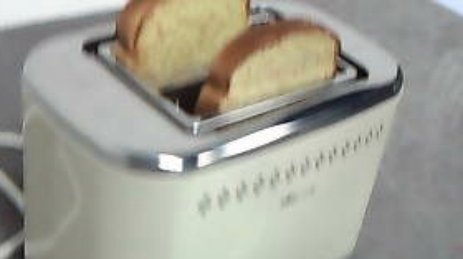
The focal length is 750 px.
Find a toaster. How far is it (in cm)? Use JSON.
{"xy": [176, 220], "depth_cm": 42.6}
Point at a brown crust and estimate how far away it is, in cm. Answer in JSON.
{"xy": [263, 35], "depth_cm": 44.4}
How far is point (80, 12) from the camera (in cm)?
92.1
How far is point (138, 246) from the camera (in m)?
0.43
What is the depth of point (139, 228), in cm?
42.6
